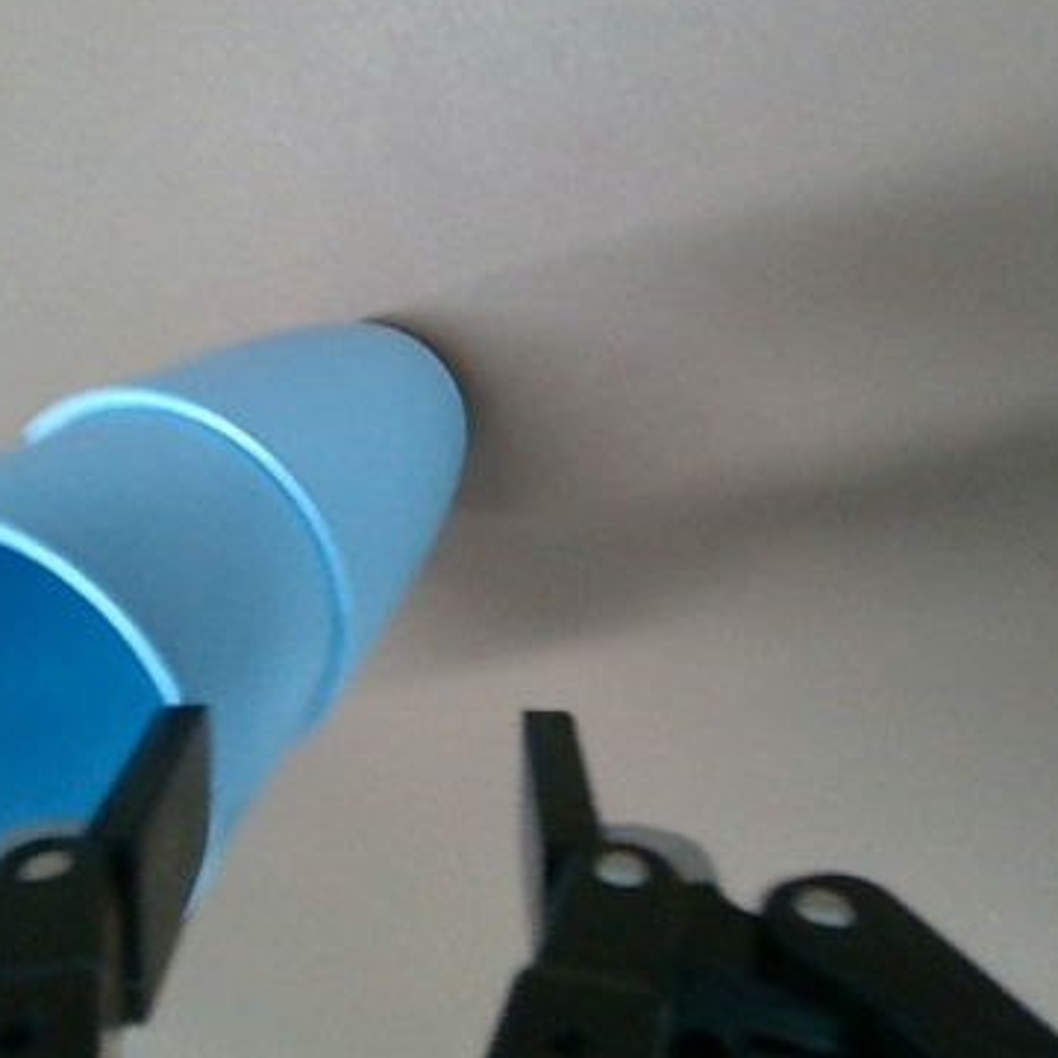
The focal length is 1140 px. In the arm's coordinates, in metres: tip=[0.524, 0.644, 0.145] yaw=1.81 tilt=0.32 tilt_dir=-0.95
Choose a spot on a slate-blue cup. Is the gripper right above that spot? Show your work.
Slate-blue cup: pixel (365, 451)
Going straight down, the gripper lands at: (567, 456)
Offset right in the picture ~ -0.028 m
Offset up in the picture ~ 0.024 m
Picture right, in the arm's axes = (cos(yaw), sin(yaw)) = (cos(1.81), sin(1.81)) = (-0.237, 0.972)
Picture up, in the arm's axes = (-sin(yaw), cos(yaw)) = (-0.972, -0.237)
Move = offset right * picture right + offset up * picture up = -0.028 * (-0.237, 0.972) + 0.024 * (-0.972, -0.237) = (-0.017, -0.033) m
Goal = tip + move = (0.524, 0.644) + (-0.017, -0.033) = (0.507, 0.611) m
Length of the move = sqrt((-0.017)**2 + (-0.033)**2) = 0.037 m
Lined up (within 0.02 m)? 0.037 >= 0.02, so no
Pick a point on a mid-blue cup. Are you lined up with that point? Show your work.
Mid-blue cup: pixel (42, 656)
Going straight down, the gripper lands at: (567, 456)
Offset right in the picture ~ -0.084 m
Offset up in the picture ~ -0.012 m
Picture right, in the arm's axes = (cos(yaw), sin(yaw)) = (cos(1.81), sin(1.81)) = (-0.237, 0.972)
Picture up, in the arm's axes = (-sin(yaw), cos(yaw)) = (-0.972, -0.237)
Move = offset right * picture right + offset up * picture up = -0.084 * (-0.237, 0.972) + (-0.012) * (-0.972, -0.237) = (0.032, -0.079) m
Goal = tip + move = (0.524, 0.644) + (0.032, -0.079) = (0.556, 0.565) m
Length of the move = sqrt(0.032**2 + (-0.079)**2) = 0.085 m
Lined up (within 0.02 m)? 0.085 >= 0.02, so no
